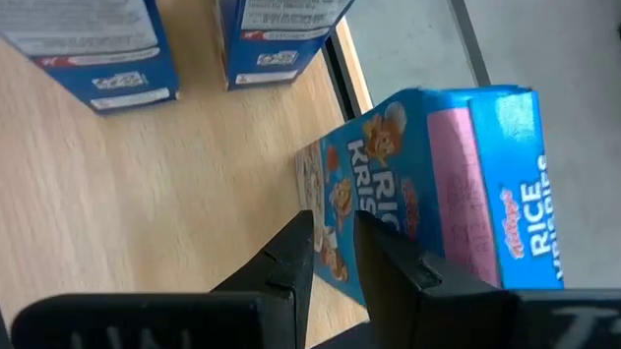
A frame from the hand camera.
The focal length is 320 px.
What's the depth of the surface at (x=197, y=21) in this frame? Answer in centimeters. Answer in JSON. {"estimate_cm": 18}
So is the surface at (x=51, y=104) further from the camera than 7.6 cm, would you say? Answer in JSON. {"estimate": true}
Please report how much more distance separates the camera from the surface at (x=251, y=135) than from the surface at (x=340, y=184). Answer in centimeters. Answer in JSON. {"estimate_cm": 6}
